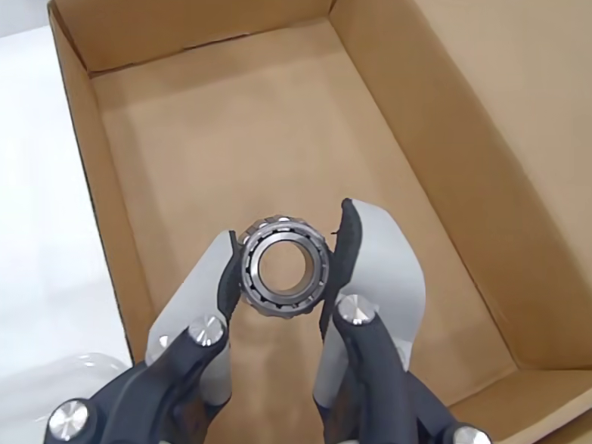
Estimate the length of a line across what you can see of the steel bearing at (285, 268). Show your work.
True span ≈ 3.4 cm
Edge pixels: (285, 216), (285, 317)
Span in the image = 317 - 216 = 101 px
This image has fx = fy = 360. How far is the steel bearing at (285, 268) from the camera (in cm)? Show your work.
Depth = focal length * true span / span in the image = 360 * 3.4 / 101 = 12.1 cm
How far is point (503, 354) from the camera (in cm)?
20.9
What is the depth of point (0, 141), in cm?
25.4
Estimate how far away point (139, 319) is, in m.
0.185
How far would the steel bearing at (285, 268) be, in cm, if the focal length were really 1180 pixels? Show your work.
Depth = focal length * true span / span in the image = 1180 * 3.4 / 101 = 39.7 cm
